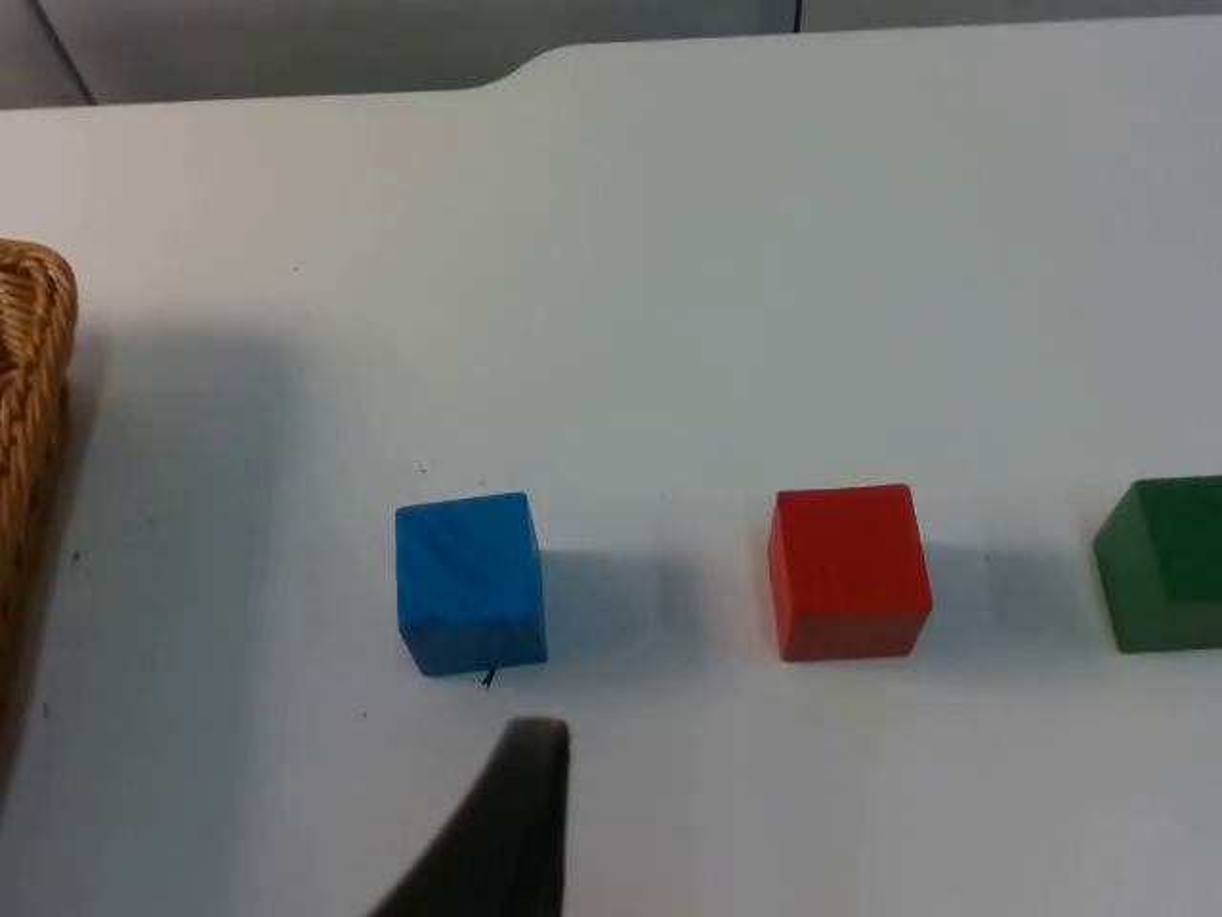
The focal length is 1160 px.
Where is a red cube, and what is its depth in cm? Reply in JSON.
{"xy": [850, 568], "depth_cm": 39.7}
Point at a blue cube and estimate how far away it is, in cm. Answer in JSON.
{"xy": [470, 585], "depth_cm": 40.1}
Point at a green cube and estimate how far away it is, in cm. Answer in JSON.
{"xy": [1165, 564], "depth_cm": 39.4}
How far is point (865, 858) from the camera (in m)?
0.398
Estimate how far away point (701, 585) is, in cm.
45.0
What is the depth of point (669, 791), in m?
0.412
